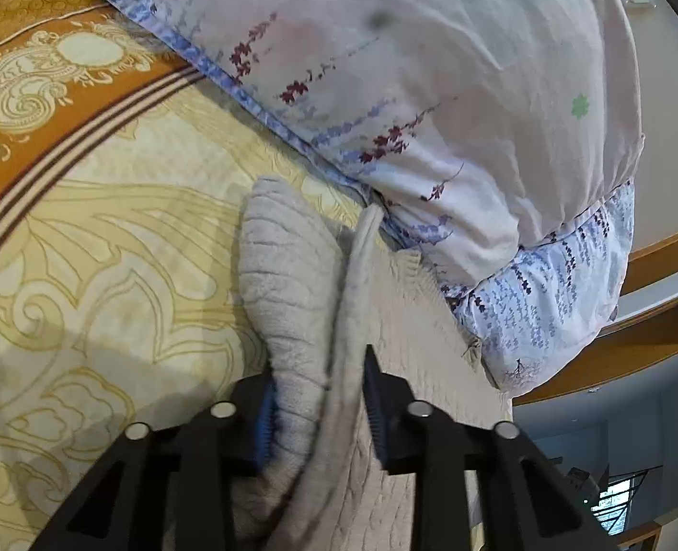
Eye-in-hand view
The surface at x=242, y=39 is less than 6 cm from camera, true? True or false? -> false
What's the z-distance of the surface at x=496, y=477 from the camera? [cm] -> approx. 5.4 cm
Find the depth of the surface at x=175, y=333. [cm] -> approx. 9.4 cm
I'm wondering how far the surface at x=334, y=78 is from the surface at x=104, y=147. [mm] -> approx. 118 mm
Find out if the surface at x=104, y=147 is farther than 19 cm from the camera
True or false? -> false
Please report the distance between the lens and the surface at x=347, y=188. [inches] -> approx. 8.3 in
